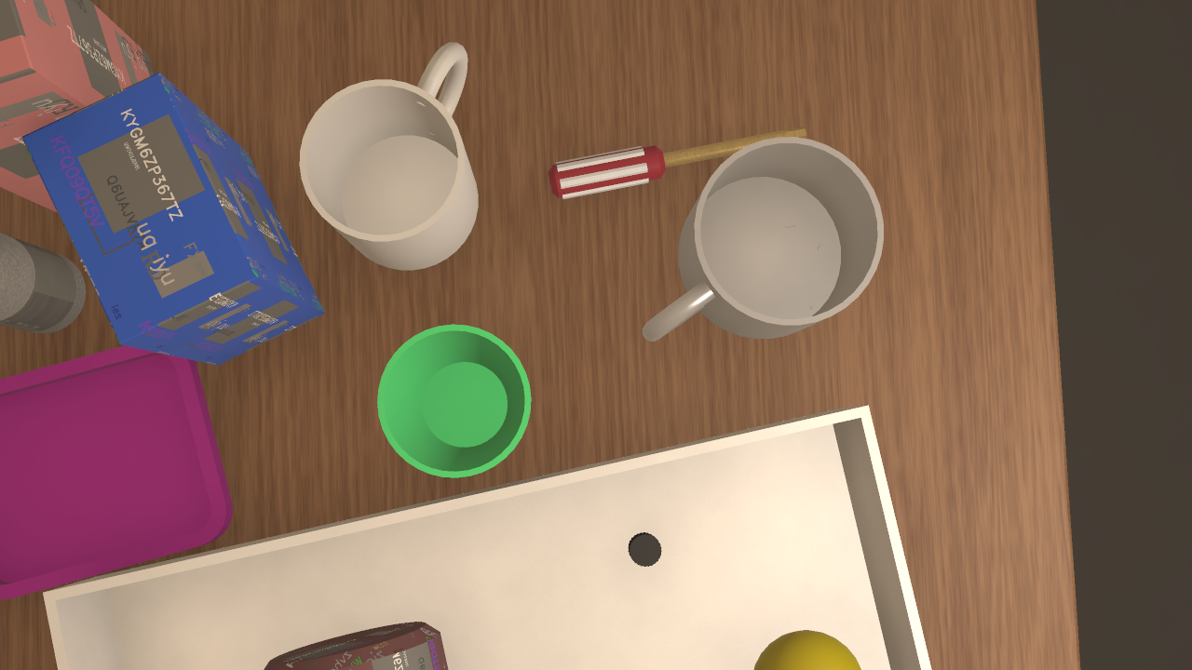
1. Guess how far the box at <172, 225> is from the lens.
From the viewpoint of this photo, the box at <172, 225> is 22.5 in away.
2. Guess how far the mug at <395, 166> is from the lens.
From the viewpoint of this photo, the mug at <395, 166> is 29.1 in away.
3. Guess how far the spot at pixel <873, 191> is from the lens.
From the viewpoint of this photo, the spot at pixel <873, 191> is 25.9 in away.
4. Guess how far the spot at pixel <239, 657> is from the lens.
From the viewpoint of this photo, the spot at pixel <239, 657> is 28.3 in away.
